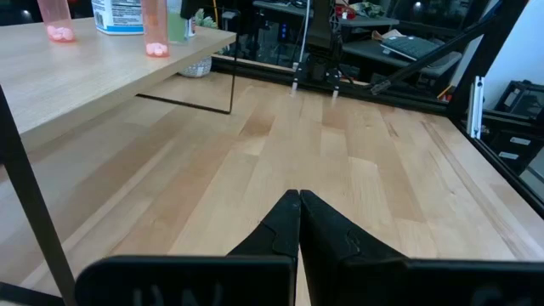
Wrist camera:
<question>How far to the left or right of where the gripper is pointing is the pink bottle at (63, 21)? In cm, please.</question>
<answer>23.5 left</answer>
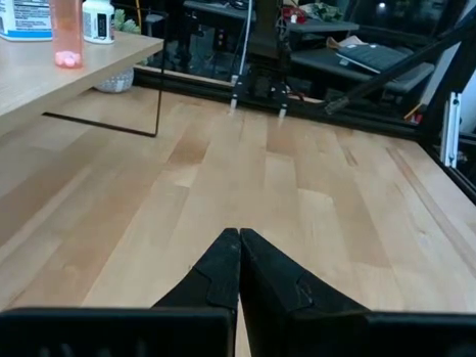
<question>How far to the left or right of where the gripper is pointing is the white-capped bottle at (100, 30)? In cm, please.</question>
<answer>14.0 left</answer>
